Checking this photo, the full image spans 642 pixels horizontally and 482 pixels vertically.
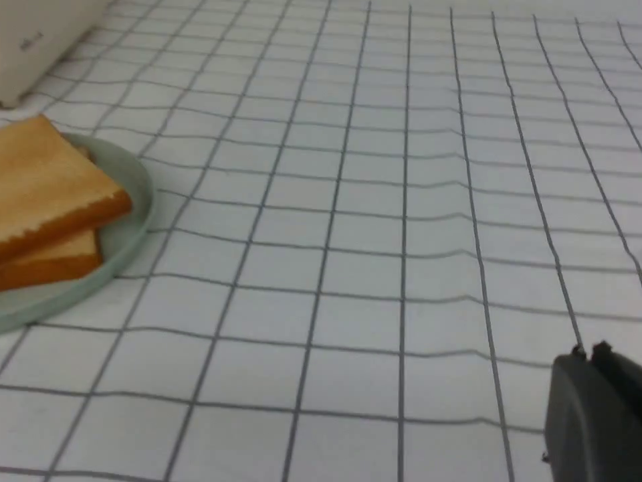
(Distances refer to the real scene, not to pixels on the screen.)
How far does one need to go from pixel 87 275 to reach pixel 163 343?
0.227 feet

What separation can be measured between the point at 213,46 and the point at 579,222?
403 mm

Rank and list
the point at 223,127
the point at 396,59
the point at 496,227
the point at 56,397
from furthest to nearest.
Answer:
the point at 396,59
the point at 223,127
the point at 496,227
the point at 56,397

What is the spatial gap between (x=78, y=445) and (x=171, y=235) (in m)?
0.147

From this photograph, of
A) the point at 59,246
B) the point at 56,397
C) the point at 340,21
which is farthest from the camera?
the point at 340,21

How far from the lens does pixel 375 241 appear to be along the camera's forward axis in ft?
1.244

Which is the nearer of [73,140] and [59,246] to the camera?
[59,246]

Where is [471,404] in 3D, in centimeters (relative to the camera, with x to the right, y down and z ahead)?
(7.1, 7.7, 28.2)

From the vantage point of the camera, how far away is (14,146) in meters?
0.386

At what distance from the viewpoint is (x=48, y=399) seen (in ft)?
0.930

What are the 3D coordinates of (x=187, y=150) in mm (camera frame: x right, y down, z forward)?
(-100, -67, 462)

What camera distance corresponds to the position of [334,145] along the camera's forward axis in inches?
18.63

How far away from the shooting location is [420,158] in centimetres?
46.0

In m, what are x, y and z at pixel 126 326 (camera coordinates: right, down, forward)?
(-0.101, 0.044, 0.319)

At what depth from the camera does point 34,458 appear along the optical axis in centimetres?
25.9

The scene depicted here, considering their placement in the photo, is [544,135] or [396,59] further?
[396,59]

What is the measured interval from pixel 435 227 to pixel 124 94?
1.001ft

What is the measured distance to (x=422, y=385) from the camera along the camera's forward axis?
291 millimetres

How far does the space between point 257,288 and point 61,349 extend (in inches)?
4.04

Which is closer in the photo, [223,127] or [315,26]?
[223,127]

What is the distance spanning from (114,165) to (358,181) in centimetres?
16.8

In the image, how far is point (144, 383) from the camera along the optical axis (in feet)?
0.953

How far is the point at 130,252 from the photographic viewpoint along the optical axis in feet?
1.146
